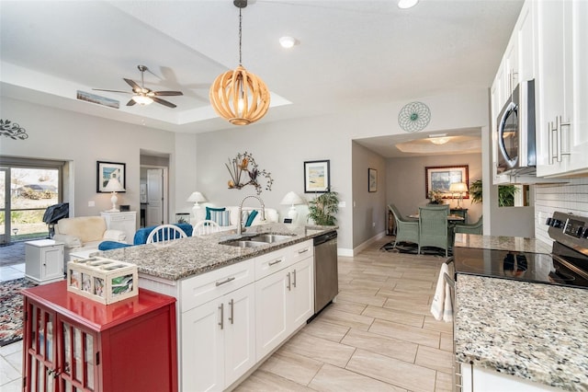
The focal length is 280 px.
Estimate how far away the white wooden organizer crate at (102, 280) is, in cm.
140.6
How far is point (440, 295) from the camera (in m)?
1.627
